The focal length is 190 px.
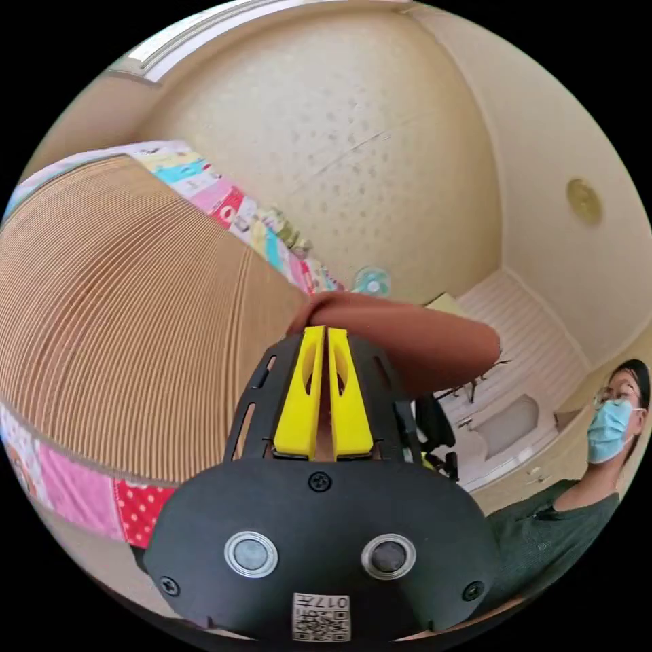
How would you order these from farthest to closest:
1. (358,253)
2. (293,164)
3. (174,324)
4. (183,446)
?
(358,253), (293,164), (174,324), (183,446)

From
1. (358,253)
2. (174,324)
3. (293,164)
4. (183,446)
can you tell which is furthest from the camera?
(358,253)

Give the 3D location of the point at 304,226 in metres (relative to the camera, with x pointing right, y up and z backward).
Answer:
(-0.216, 0.943, -1.546)

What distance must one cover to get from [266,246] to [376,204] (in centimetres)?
113.7

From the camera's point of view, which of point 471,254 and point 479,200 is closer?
point 479,200

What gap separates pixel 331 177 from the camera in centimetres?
127.1

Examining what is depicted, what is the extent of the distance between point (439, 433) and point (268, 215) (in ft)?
6.079

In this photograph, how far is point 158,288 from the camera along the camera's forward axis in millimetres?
353

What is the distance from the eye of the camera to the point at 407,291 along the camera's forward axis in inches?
94.00

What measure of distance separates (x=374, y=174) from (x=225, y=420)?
1.916 metres

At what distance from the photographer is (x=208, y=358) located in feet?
1.271

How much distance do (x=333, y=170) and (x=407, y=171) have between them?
70.3cm

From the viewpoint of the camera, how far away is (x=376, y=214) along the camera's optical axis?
1575mm

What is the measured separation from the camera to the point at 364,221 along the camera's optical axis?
160.7cm

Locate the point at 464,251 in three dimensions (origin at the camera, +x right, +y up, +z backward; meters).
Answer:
(1.837, 1.095, -2.067)

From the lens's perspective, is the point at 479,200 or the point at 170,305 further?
the point at 479,200

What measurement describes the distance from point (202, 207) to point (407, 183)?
1703 millimetres

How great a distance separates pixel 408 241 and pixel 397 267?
32.9 centimetres

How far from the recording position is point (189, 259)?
489mm

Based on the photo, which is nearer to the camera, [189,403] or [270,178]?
[189,403]

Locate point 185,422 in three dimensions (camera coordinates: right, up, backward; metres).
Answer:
(-0.258, -0.162, -0.266)

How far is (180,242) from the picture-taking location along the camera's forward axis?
1.586 ft

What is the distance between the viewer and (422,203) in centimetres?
153.9
